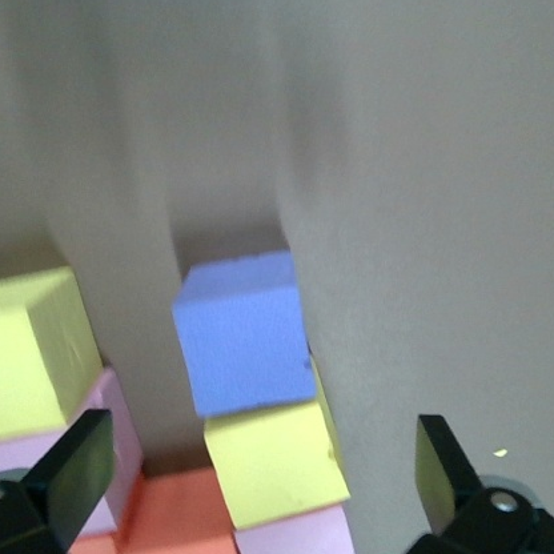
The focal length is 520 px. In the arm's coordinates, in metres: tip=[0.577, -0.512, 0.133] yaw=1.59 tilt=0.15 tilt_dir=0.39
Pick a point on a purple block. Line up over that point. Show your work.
Purple block: at (236, 306)
Going straight down, the gripper lands at: (267, 344)
Gap right in the picture ≈ -0.014 m
Gap up in the picture ≈ 0.018 m
Picture right, in the arm's axes = (cos(yaw), sin(yaw)) = (cos(1.59), sin(1.59)) = (-0.019, 1.000)
Picture up, in the arm's axes = (-sin(yaw), cos(yaw)) = (-1.000, -0.019)
Move = gap right · picture right + gap up · picture up = -0.014 · (-0.019, 1.000) + 0.018 · (-1.000, -0.019) = (-0.018, -0.014) m
Goal = tip + move = (0.577, -0.512) + (-0.018, -0.014) = (0.559, -0.526) m
Distance to move = √((-0.018)² + (-0.014)²) = 0.023 m
Lined up to begin with (within 0.02 m)? 0.023 ≥ 0.02, so no
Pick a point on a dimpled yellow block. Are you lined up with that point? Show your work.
Dimpled yellow block: at (5, 358)
Going straight down, the gripper lands at: (267, 344)
Gap right in the picture ≈ -0.122 m
Gap up in the picture ≈ -0.006 m
Picture right, in the arm's axes = (cos(yaw), sin(yaw)) = (cos(1.59), sin(1.59)) = (-0.019, 1.000)
Picture up, in the arm's axes = (-sin(yaw), cos(yaw)) = (-1.000, -0.019)
Move = gap right · picture right + gap up · picture up = -0.122 · (-0.019, 1.000) + (-0.006) · (-1.000, -0.019) = (0.008, -0.122) m
Goal = tip + move = (0.577, -0.512) + (0.008, -0.122) = (0.585, -0.634) m
Distance to move = √(0.008² + (-0.122)²) = 0.122 m
Lined up (within 0.02 m)? 0.122 ≥ 0.02, so no
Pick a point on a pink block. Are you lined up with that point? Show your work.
Pink block: at (17, 453)
Going straight down, the gripper lands at: (267, 344)
Gap right in the picture ≈ -0.124 m
Gap up in the picture ≈ -0.056 m
Picture right, in the arm's axes = (cos(yaw), sin(yaw)) = (cos(1.59), sin(1.59)) = (-0.019, 1.000)
Picture up, in the arm's axes = (-sin(yaw), cos(yaw)) = (-1.000, -0.019)
Move = gap right · picture right + gap up · picture up = -0.124 · (-0.019, 1.000) + (-0.056) · (-1.000, -0.019) = (0.058, -0.123) m
Goal = tip + move = (0.577, -0.512) + (0.058, -0.123) = (0.635, -0.635) m
Distance to move = √(0.058² + (-0.123)²) = 0.136 m
Lined up (within 0.02 m)? 0.136 ≥ 0.02, so no
